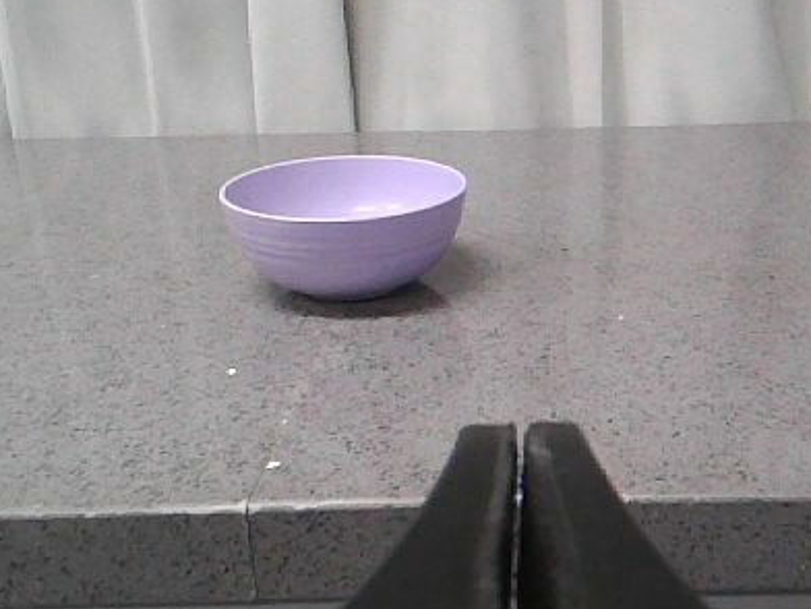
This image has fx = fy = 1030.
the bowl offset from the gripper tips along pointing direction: 0.371 m
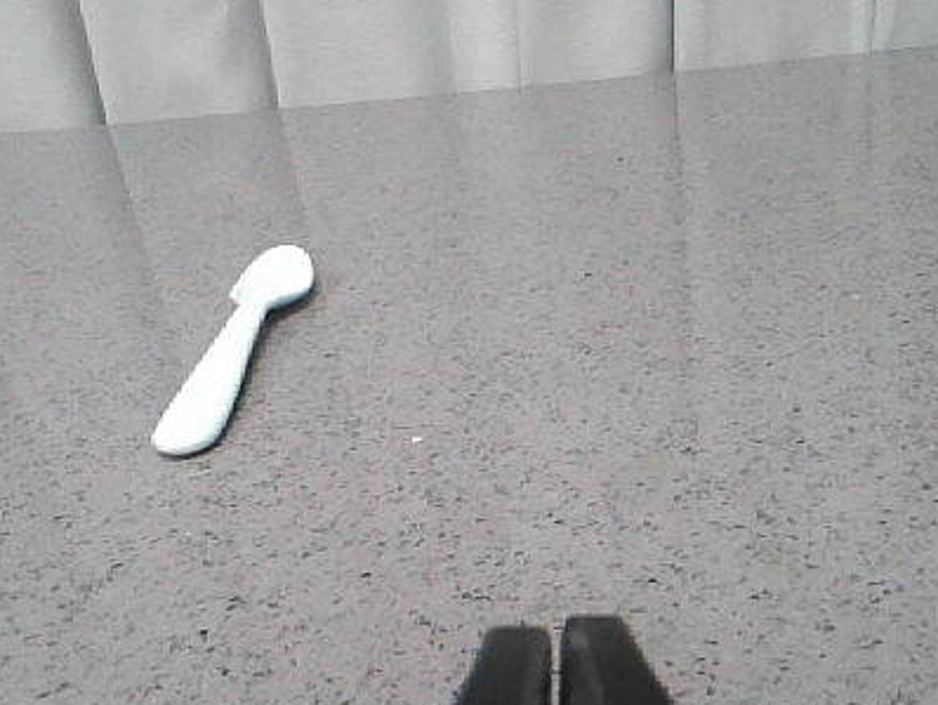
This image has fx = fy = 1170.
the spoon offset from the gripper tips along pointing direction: 0.369 m
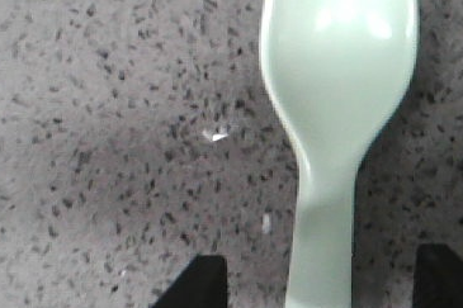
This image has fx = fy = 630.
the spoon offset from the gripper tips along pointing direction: 0.035 m
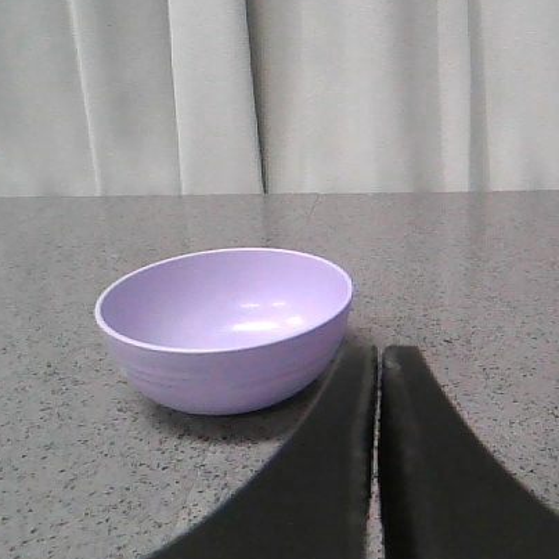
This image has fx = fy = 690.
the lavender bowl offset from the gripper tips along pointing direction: 0.262 m
